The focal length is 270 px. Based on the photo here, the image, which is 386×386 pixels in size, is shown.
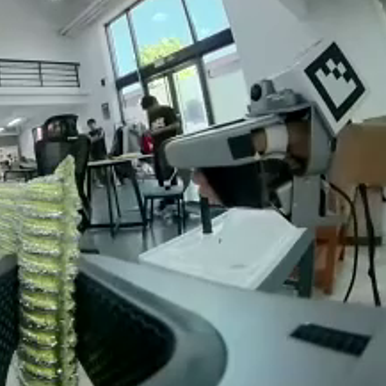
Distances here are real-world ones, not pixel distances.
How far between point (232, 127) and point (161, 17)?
20.074 ft

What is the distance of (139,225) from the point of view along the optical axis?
279.2cm

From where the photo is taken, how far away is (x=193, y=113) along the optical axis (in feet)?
18.054

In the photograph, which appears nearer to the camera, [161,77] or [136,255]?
[136,255]

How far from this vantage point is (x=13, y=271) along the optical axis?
8.8 cm

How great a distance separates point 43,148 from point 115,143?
4764 millimetres

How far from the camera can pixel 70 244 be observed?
9.5 cm

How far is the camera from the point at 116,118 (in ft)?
20.564

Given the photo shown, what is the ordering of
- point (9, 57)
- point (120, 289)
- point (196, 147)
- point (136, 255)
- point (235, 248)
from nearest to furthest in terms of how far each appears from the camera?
1. point (120, 289)
2. point (196, 147)
3. point (235, 248)
4. point (136, 255)
5. point (9, 57)

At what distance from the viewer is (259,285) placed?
79.4cm

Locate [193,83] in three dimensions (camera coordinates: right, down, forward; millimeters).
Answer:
(117, -2136, 5325)

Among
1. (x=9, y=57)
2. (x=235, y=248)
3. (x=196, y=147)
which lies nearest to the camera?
(x=196, y=147)

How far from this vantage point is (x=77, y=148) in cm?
161.9

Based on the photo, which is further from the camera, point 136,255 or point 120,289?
point 136,255

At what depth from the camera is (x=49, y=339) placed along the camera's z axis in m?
0.094

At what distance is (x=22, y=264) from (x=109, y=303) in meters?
0.036

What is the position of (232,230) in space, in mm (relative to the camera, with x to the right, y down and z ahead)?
(157, 148, 1192)

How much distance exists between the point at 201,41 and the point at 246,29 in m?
1.075

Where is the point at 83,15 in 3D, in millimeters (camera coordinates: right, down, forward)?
(-2250, -4255, 5165)

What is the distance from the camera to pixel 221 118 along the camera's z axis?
17.062 feet

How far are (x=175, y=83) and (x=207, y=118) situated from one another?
1036 mm

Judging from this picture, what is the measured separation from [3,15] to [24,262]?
267.22 inches

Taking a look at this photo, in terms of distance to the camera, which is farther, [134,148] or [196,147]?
[134,148]
